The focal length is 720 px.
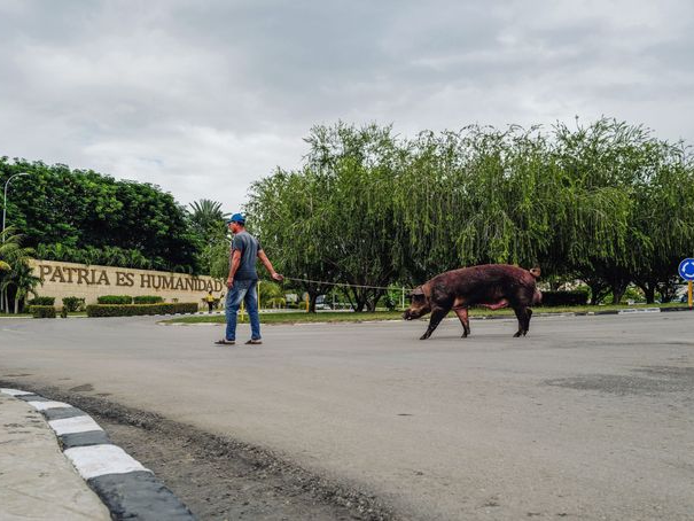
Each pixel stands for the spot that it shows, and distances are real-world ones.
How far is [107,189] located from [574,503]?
198 feet

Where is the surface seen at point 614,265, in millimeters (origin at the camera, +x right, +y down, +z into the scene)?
(14346, 276, 38103)

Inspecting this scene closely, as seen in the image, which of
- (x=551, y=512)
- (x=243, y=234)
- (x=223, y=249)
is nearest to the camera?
(x=551, y=512)

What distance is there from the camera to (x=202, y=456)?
3218mm

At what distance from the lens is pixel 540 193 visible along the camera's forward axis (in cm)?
2994

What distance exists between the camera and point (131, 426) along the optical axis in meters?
4.03

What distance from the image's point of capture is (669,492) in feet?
7.89

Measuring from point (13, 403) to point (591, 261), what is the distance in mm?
35897

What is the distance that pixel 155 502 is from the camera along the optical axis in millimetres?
2252

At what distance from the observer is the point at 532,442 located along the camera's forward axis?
329 centimetres

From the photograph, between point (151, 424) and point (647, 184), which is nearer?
point (151, 424)

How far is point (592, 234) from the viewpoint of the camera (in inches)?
1215

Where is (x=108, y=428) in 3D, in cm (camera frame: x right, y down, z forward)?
(-130, 92, 393)

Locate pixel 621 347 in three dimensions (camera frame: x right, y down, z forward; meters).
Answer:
(3.40, 1.07, 8.80)

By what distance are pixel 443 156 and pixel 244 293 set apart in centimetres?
2115

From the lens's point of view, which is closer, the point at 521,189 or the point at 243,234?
the point at 243,234

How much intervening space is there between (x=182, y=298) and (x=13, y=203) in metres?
16.9

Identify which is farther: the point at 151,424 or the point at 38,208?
the point at 38,208

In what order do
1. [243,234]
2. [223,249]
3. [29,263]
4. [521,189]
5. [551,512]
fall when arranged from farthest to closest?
[29,263] > [223,249] > [521,189] > [243,234] > [551,512]

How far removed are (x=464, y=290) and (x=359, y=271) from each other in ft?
66.4

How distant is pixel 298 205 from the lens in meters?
30.8

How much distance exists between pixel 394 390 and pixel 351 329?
11.6 meters

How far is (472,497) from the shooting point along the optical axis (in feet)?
7.94
